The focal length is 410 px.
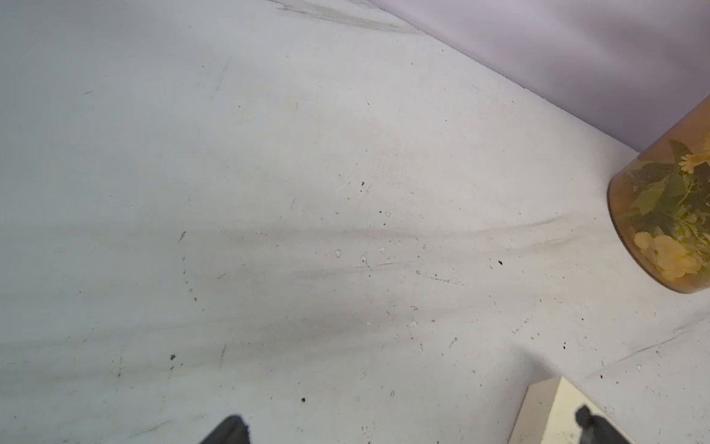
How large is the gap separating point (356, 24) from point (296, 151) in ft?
0.57

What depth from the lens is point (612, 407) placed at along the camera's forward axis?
11.66 inches

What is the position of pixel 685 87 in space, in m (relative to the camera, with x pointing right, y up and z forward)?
(0.397, 0.151, 0.428)

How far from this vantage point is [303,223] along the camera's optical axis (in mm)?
298

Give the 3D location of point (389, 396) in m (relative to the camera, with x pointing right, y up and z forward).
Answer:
(0.023, -0.102, 0.259)

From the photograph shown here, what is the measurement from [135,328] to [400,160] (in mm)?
216

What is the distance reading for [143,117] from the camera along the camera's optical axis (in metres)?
0.30

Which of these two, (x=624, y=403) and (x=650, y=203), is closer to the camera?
(x=624, y=403)

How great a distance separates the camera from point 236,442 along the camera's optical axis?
0.10 m

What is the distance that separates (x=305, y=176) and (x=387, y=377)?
0.481ft

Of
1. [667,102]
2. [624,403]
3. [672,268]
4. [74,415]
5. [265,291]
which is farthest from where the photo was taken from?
[667,102]

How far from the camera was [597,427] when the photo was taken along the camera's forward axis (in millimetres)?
84

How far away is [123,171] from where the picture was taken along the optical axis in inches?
11.05

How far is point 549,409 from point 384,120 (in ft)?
0.82

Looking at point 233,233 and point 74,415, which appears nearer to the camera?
point 74,415

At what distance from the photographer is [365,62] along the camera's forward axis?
0.40m

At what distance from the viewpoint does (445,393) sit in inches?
10.57

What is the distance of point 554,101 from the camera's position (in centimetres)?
48.7

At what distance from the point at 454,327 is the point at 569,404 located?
0.09 meters

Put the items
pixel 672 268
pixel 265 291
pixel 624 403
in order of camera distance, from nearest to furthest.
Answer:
pixel 265 291 → pixel 624 403 → pixel 672 268

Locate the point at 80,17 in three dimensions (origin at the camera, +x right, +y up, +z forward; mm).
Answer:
(-194, 138, 325)

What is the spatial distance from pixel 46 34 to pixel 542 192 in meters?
0.41

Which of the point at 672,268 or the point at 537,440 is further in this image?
the point at 672,268
